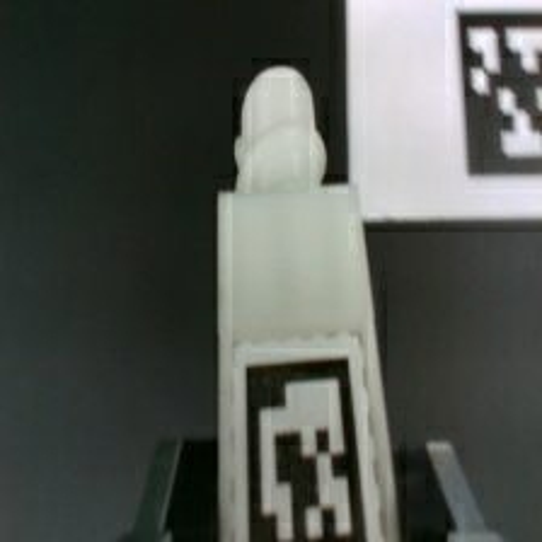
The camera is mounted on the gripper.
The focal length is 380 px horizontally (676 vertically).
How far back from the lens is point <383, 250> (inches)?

around 6.7 in

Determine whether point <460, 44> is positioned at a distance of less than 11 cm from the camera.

no

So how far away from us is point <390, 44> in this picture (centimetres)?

around 18.2 cm

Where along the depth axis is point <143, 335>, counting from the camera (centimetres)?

around 16.3 cm

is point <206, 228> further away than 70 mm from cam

yes

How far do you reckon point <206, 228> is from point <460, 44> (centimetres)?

around 12.9 cm

